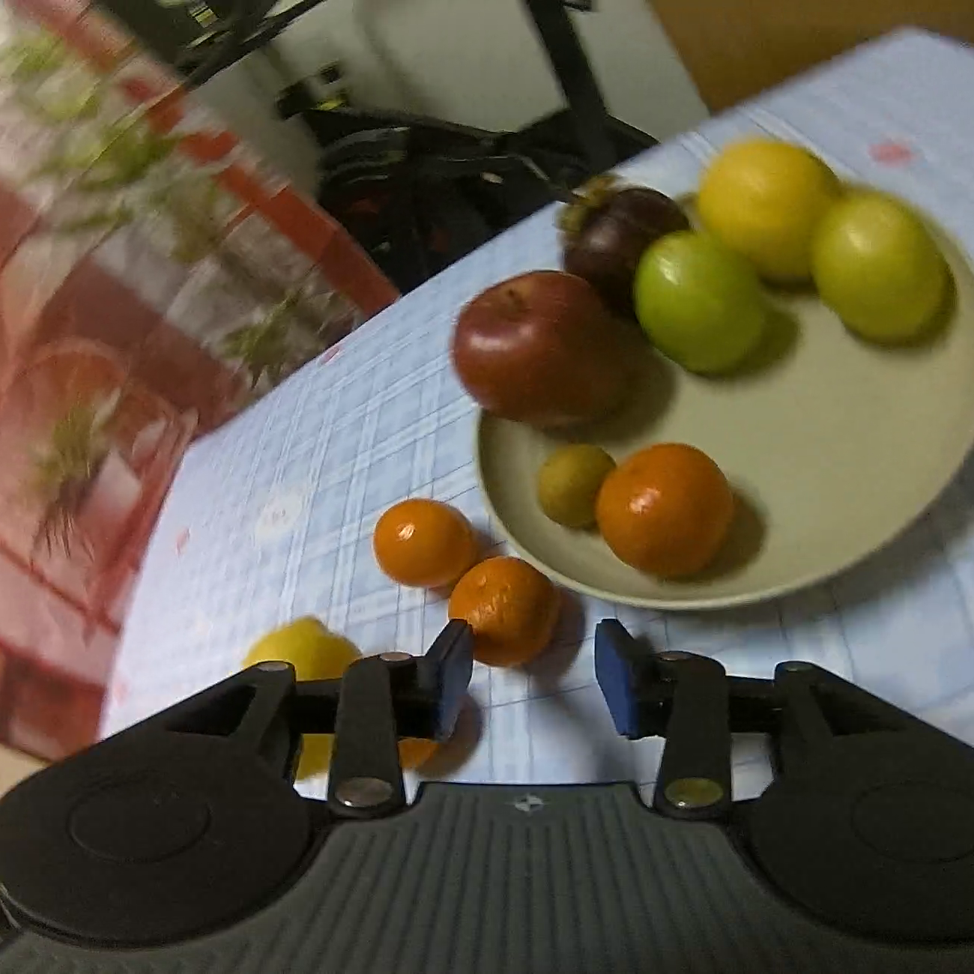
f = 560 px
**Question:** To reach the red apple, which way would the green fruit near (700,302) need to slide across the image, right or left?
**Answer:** left

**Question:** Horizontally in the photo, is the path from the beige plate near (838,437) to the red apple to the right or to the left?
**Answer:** left

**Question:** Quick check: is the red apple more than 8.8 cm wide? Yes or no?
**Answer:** no

